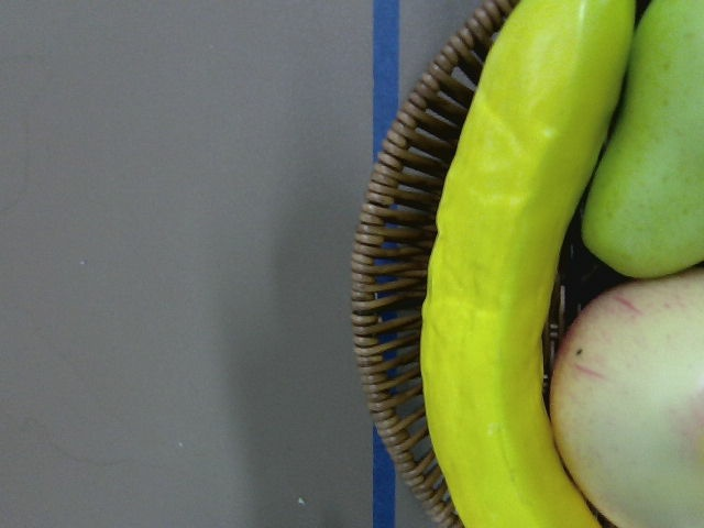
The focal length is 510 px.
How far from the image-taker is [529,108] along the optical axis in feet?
0.434

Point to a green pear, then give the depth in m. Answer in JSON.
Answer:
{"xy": [660, 166], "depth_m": 0.126}

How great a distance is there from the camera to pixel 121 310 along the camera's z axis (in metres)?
0.243

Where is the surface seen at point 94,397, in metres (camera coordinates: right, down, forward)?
(-0.130, 0.068, 0.255)

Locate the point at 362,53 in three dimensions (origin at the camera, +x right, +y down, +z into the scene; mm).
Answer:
(4, -82, 199)

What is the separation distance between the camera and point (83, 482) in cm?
26.6

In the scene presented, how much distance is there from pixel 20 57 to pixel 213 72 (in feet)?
0.322

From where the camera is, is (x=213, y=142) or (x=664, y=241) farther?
(x=213, y=142)

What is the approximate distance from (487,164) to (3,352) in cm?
26.2

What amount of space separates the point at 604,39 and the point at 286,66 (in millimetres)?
123

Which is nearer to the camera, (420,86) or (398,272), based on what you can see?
(420,86)

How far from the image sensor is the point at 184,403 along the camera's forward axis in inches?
9.59

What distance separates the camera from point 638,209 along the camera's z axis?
5.20 inches

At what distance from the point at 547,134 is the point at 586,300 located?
6.8 centimetres

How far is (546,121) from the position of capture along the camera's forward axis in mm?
131

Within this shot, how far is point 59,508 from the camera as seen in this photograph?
0.273 meters

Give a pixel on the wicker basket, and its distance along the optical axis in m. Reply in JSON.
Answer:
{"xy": [391, 275], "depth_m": 0.176}

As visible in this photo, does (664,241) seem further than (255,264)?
No

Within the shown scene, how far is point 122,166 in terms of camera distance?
23.0cm
